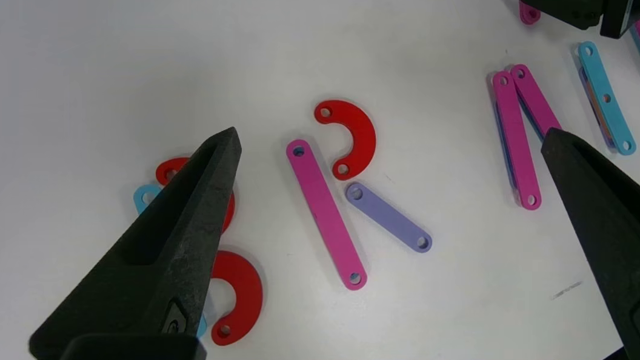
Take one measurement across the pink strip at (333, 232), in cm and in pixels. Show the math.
True span ≈ 13.1 cm
Edges: (293, 140), (358, 288)
Span in the image = sqrt((358 - 293)^2 + (288 - 140)^2) = 162 px
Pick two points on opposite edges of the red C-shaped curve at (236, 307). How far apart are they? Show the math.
True span ≈ 6.5 cm
Edges: (236, 254), (236, 340)
Span in the image = 340 - 254 = 86 px
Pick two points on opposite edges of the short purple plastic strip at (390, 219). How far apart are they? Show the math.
True span ≈ 8.9 cm
Edges: (347, 187), (429, 248)
Span in the image = sqrt((429 - 347)^2 + (248 - 187)^2) = 102 px
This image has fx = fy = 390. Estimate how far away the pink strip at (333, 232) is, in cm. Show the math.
Depth = focal length * true span / span in the image = 390 * 13.1 / 162 = 31.5 cm
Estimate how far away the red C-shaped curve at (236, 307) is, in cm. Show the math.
Depth = focal length * true span / span in the image = 390 * 6.5 / 86 = 29.5 cm
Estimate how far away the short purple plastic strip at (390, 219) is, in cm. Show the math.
Depth = focal length * true span / span in the image = 390 * 8.9 / 102 = 34.0 cm
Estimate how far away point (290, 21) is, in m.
0.34
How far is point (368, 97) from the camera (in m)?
0.34
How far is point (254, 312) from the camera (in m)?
0.30
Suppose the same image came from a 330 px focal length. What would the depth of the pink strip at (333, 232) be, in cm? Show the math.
Depth = focal length * true span / span in the image = 330 * 13.1 / 162 = 26.7 cm
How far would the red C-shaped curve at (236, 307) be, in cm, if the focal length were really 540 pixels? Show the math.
Depth = focal length * true span / span in the image = 540 * 6.5 / 86 = 40.8 cm
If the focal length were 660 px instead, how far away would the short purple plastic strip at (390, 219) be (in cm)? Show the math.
Depth = focal length * true span / span in the image = 660 * 8.9 / 102 = 57.6 cm
